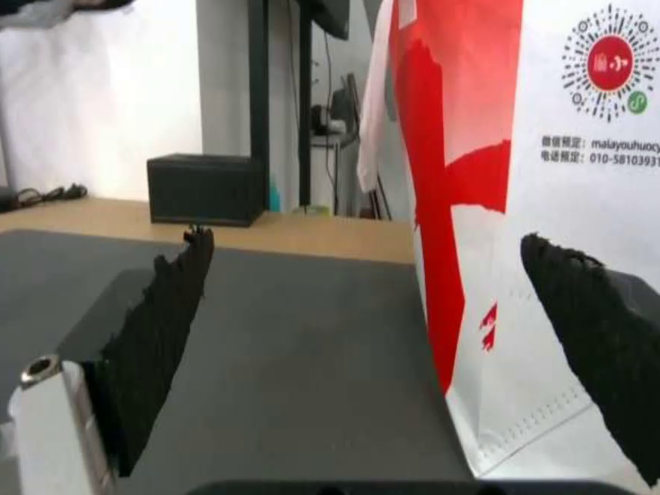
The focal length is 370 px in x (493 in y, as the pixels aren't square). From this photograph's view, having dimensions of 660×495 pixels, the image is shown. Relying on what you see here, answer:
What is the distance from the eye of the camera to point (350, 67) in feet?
9.039

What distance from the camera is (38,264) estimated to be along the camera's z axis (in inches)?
21.44

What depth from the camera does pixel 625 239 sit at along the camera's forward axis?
0.666ft

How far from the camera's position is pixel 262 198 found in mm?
832

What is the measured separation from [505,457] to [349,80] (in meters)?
2.592

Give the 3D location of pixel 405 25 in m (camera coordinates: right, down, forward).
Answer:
(0.053, -0.117, 0.254)

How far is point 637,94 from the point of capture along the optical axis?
0.628 ft

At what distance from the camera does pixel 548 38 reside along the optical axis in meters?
0.197

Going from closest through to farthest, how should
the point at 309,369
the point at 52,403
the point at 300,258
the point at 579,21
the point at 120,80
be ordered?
1. the point at 52,403
2. the point at 579,21
3. the point at 309,369
4. the point at 300,258
5. the point at 120,80

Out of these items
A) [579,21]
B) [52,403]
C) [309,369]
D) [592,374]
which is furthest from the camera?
[309,369]

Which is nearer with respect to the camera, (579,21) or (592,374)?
(592,374)

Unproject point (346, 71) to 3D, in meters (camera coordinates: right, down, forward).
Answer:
(0.131, -1.002, 2.759)

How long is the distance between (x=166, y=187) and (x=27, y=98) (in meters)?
0.496

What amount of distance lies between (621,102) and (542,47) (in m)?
0.047

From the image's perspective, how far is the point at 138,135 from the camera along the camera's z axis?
0.877 meters

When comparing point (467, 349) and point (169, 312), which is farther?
point (467, 349)

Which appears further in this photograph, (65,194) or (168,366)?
(65,194)

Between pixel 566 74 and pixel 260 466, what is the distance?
0.884 ft

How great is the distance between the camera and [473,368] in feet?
0.792

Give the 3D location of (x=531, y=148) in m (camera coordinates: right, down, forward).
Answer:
(0.116, -0.043, 0.207)

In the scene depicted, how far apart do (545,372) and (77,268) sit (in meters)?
0.592

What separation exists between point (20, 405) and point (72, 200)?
39.41 inches

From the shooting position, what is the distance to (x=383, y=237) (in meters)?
0.713
